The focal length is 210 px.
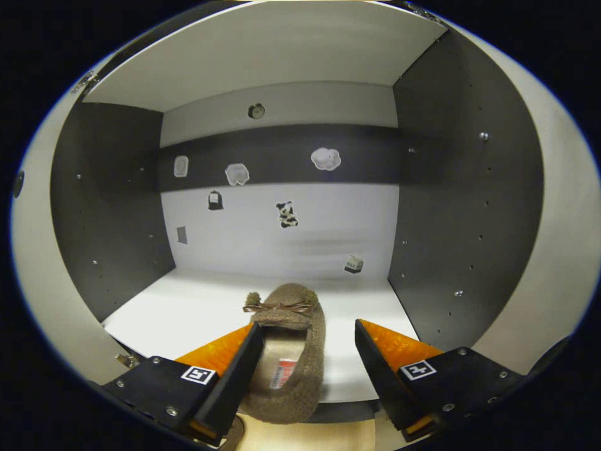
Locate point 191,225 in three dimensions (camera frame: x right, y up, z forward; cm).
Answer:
(-23.0, 0.1, 37.9)

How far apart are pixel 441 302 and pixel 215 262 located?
417 mm

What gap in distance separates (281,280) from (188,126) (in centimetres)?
41.1

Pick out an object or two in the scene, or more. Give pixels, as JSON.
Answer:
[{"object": "brown fuzzy shoe", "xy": [290, 351]}]

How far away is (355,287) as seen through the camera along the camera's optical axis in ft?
1.160

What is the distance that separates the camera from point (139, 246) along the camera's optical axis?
0.984 feet

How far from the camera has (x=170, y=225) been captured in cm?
38.4

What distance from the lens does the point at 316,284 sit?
1.217ft

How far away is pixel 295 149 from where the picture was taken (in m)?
0.320

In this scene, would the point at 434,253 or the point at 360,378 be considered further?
the point at 434,253

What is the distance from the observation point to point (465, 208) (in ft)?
0.462

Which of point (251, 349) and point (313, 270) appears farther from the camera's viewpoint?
point (313, 270)

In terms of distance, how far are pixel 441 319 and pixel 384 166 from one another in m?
0.284

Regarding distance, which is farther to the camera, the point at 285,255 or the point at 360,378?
the point at 285,255

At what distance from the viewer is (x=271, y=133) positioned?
31.3 centimetres

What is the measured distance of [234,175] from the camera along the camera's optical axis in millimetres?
340

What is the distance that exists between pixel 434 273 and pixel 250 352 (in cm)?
21.9

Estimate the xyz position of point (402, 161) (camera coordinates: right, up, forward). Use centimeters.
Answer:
(17.6, 12.8, 29.8)
